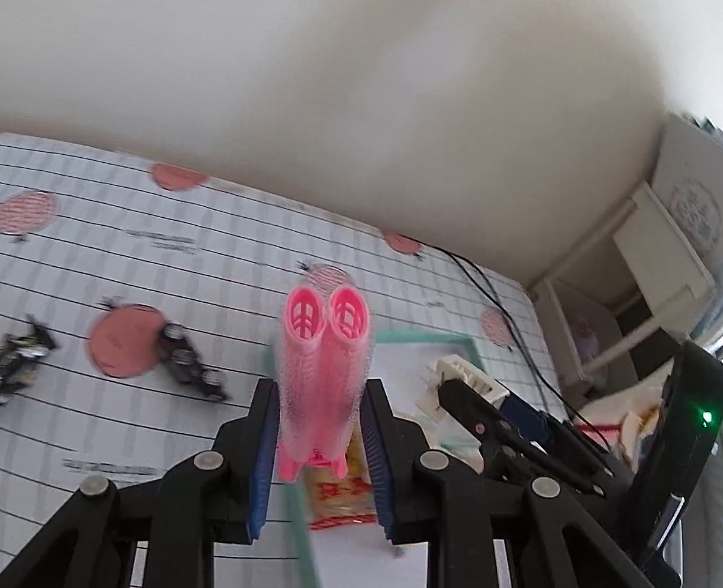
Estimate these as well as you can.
[request] So how far away from us is the checked tablecloth at <41, 254> in this picture?
[reply] That's 24.1 centimetres.
[request] So how far away from us is the pink double hair roller clip at <323, 363> in this picture?
[reply] That's 10.2 centimetres.
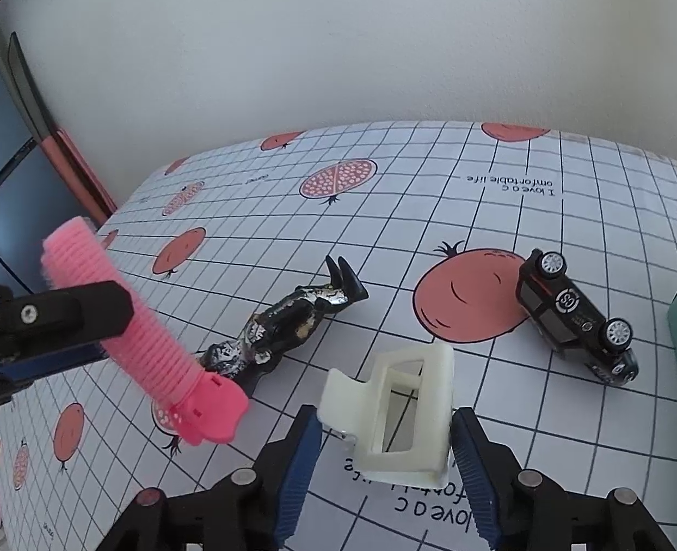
[request] So how far away from us is the black toy car at <575, 316> in this picture?
[reply] That's 10.9 centimetres.
[request] So how far away from us is the table at <566, 225> in this picture?
[reply] That's 17.6 centimetres.
